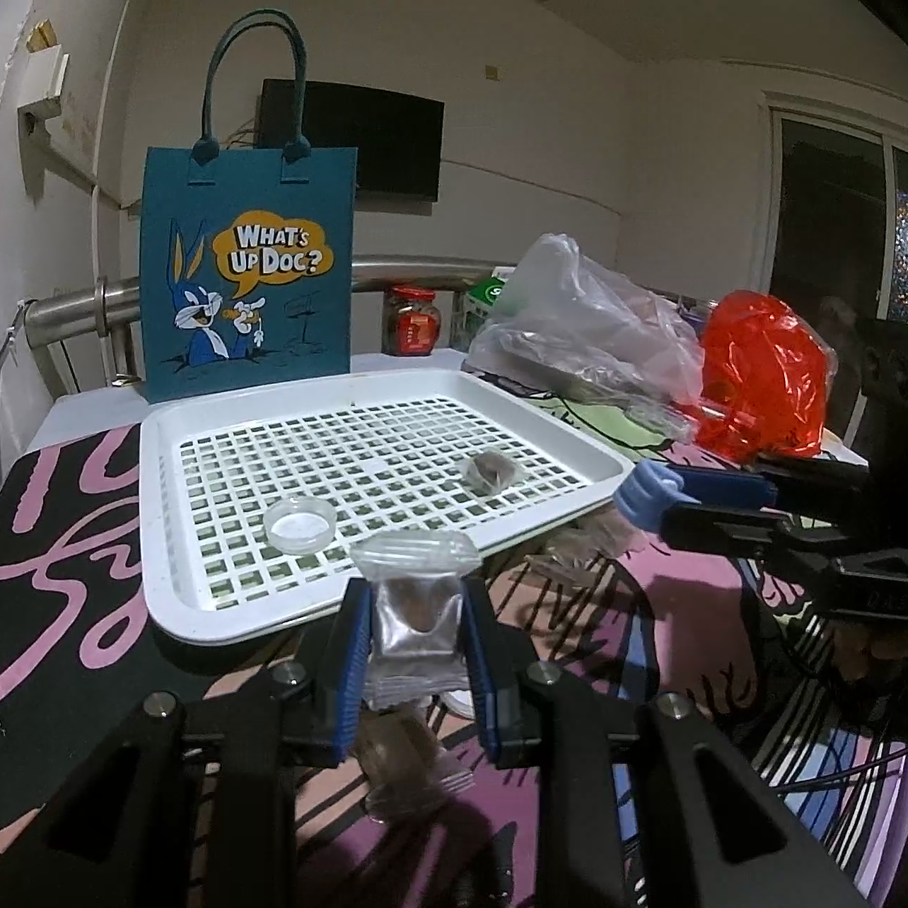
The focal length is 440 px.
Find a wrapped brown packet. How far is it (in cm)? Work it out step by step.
Pixel: (490, 472)
Opposite edges: (466, 486), (512, 459)
Size in pixels = sqrt((512 - 466)^2 + (486 - 459)^2) = 53 px
Physical size ≈ 3.6 cm
Depth = focal length * physical size / size in pixels = 440 * 3.6 / 53 = 29.9 cm
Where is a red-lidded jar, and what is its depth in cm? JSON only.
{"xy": [412, 322], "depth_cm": 60.3}
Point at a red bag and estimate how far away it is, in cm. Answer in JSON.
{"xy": [762, 375], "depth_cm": 36.7}
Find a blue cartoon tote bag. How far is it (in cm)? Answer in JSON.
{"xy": [249, 269], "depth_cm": 43.6}
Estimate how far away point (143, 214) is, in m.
0.327
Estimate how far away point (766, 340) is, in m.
0.361
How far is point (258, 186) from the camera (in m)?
0.393
